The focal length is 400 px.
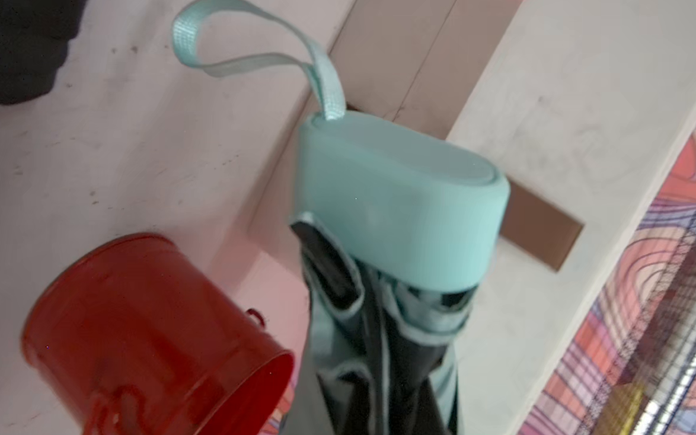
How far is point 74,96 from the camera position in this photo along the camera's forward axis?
0.633ft

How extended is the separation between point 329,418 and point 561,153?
0.13 m

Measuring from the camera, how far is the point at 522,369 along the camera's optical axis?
162mm

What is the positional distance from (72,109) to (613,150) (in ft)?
0.78

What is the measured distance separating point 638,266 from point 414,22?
512mm

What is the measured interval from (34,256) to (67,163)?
0.161 feet

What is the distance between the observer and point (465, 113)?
16.6 centimetres

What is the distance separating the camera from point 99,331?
0.742 ft

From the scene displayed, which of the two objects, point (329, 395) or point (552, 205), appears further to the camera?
point (552, 205)

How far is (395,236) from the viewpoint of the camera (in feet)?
0.25

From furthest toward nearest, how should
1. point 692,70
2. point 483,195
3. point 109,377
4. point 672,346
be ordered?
point 672,346 → point 109,377 → point 692,70 → point 483,195

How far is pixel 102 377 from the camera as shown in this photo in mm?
218

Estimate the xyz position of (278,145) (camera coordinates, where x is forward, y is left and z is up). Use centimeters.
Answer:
(33.5, 5.6, 5.7)

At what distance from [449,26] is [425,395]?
26.6 cm

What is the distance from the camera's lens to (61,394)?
235 mm

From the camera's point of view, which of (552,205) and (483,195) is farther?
(552,205)

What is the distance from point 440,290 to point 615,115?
0.403ft

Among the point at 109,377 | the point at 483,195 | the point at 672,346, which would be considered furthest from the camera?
the point at 672,346

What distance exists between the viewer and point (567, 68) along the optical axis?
15.1 centimetres

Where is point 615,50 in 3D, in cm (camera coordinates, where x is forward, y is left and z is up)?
(14.4, -10.9, 6.3)

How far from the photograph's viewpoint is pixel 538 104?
0.509ft

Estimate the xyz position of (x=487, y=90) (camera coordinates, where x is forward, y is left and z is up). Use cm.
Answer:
(16.3, -6.1, 5.1)

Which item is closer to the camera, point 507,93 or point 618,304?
point 507,93
